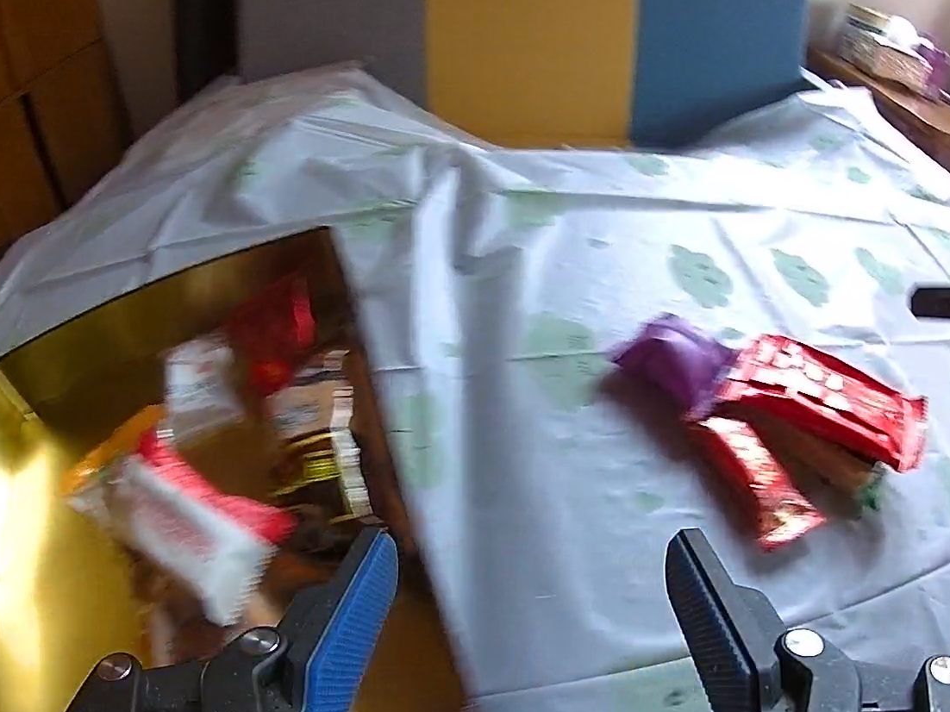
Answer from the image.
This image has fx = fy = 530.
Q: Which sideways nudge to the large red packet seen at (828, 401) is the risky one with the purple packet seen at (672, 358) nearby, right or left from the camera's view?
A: left
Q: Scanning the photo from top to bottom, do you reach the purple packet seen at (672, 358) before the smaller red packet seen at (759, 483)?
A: yes
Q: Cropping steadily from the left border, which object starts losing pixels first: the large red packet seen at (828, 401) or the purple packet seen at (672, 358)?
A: the purple packet
